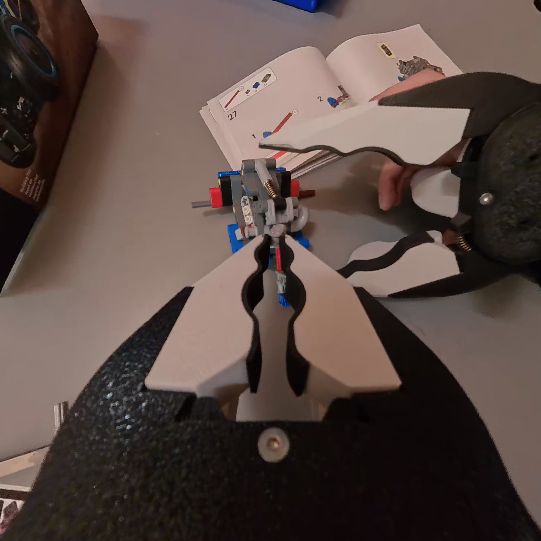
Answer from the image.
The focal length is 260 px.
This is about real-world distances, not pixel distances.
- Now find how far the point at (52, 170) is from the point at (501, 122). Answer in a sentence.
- Going straight from the point at (501, 122) to the point at (52, 170) covers 300 mm.
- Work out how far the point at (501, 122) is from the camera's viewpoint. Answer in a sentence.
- Relative to the camera, the point at (501, 122) sits at a depth of 114 mm.
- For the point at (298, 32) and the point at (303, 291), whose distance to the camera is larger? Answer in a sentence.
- Comparing the point at (303, 291) and the point at (298, 32), the more distant object is the point at (298, 32).
